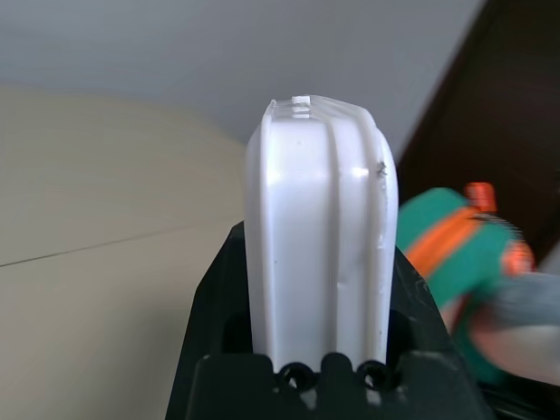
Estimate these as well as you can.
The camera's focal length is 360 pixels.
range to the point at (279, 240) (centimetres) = 7
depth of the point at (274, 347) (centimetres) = 7
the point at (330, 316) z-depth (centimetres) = 7
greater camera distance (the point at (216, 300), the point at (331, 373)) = point at (216, 300)
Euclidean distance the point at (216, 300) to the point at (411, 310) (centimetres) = 4
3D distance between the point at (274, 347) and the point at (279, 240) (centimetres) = 2
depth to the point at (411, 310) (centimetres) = 8
